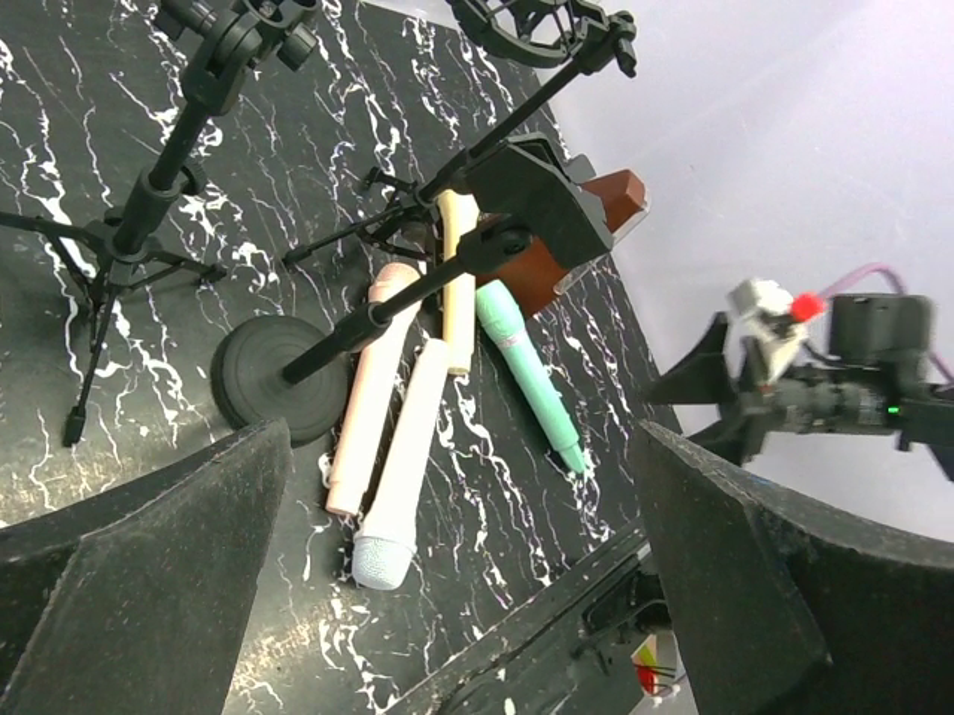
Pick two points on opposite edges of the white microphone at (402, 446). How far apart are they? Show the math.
Real size ~ 21.4 cm
Edges: (377, 589), (420, 353)
Size in pixels = sqrt((420 - 377)**2 + (589 - 353)**2) = 240 px
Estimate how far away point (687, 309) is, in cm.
85.8
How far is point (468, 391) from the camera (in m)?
0.608
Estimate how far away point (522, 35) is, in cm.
33.5
